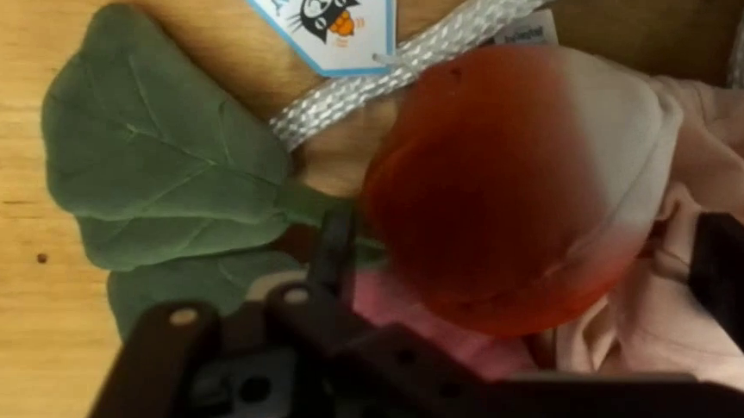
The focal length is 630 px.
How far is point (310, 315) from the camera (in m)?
0.11
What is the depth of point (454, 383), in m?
0.09
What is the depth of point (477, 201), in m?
0.15
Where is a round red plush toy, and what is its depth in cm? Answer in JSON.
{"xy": [513, 187], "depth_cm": 14.3}
